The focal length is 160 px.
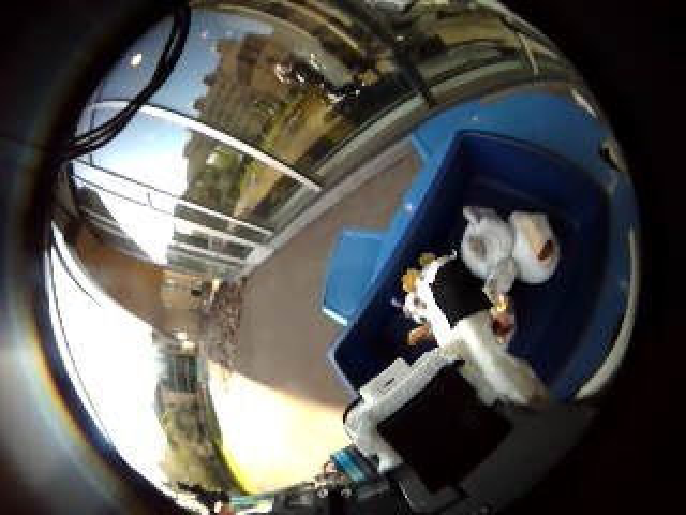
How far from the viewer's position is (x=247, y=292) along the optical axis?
3264 millimetres

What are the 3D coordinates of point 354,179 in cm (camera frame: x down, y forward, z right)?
(-70.3, 147.6, 11.7)

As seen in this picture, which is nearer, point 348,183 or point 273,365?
point 348,183

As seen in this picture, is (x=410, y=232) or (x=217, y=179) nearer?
(x=410, y=232)

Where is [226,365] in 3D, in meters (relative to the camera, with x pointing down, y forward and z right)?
(3.215, 3.386, -3.308)

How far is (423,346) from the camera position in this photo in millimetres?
209

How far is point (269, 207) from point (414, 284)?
2064 mm

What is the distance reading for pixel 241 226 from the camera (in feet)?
7.03

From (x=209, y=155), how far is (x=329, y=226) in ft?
4.72

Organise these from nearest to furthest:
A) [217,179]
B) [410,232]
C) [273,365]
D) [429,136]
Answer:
[410,232] < [429,136] < [217,179] < [273,365]

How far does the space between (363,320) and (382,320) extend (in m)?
0.05

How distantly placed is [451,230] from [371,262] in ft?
1.63

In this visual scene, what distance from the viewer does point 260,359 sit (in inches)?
86.80

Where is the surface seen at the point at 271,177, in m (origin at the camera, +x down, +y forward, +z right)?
(-0.777, 1.499, -0.729)

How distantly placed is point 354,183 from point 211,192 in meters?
1.64

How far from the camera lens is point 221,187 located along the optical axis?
58.23 inches

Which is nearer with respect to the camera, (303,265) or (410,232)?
(410,232)

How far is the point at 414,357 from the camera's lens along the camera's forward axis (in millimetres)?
212

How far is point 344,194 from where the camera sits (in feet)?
5.42

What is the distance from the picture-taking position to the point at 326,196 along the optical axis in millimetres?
1648

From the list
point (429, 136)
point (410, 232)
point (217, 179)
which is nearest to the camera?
point (410, 232)

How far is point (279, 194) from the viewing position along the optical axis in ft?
5.67

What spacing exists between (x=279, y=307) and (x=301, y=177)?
5.520 feet
